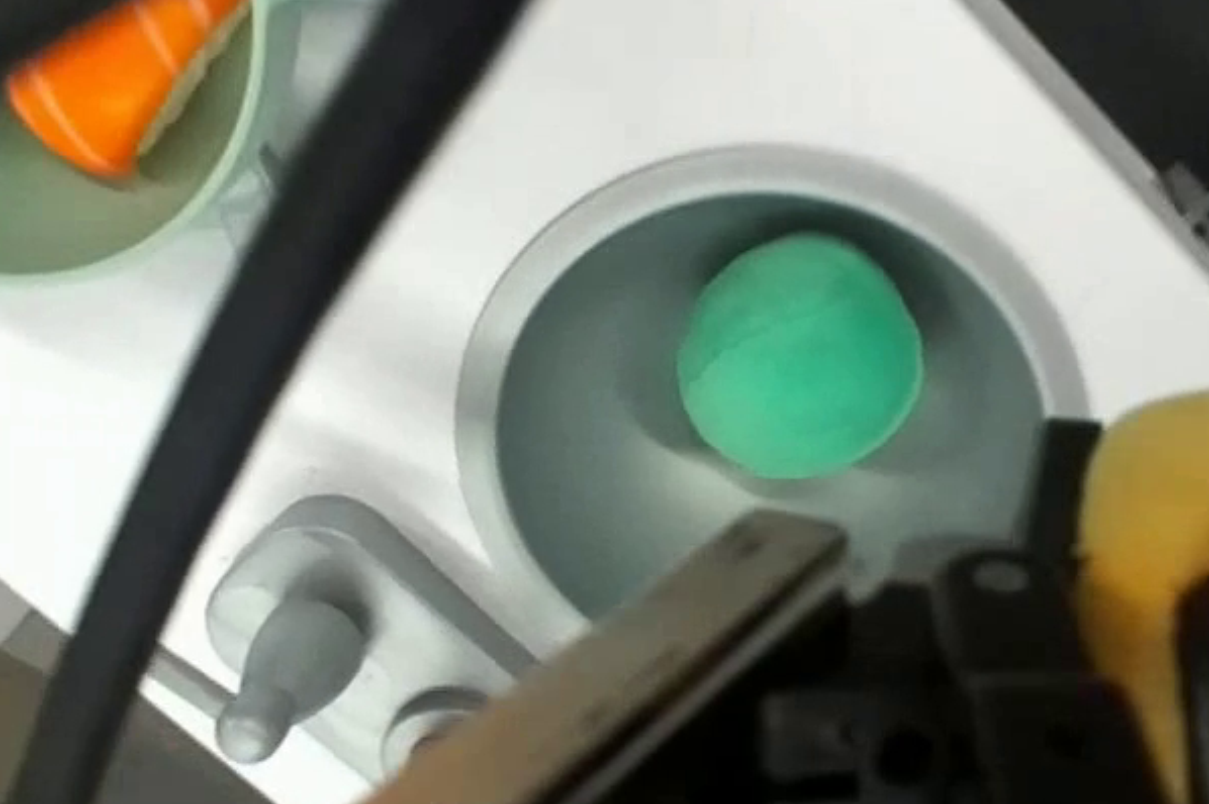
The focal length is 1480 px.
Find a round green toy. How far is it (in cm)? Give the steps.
Position in the image: (805, 352)
Edge pixels: (712, 447), (884, 276)
Size in pixels = √((884 − 712)² + (447 − 276)²) = 243 px
Actual size ≈ 6.5 cm
Distance = focal length × actual size / size in pixels = 1480 × 6.5 / 243 = 39.6 cm
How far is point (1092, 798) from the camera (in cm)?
8.9
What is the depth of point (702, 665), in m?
0.114
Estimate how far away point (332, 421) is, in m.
0.391
